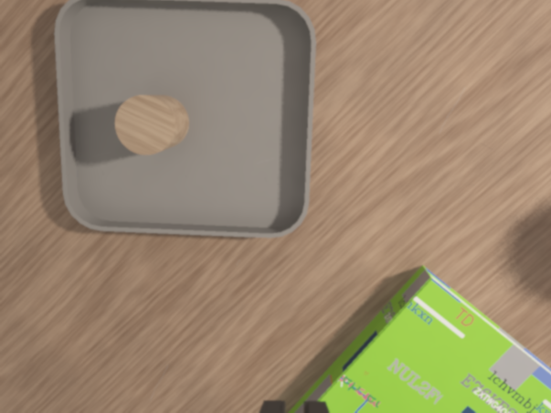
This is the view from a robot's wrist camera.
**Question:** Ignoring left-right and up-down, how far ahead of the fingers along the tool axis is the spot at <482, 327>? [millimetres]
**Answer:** 216 millimetres

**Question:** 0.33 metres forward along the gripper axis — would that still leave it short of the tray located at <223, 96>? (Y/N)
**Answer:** N

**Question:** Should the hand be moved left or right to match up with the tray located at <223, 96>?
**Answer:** left

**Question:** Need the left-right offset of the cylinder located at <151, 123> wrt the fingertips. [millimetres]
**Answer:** 91 millimetres left

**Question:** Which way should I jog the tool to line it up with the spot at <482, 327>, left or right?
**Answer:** right

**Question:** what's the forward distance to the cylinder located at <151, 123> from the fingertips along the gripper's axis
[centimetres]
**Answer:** 20.7 centimetres

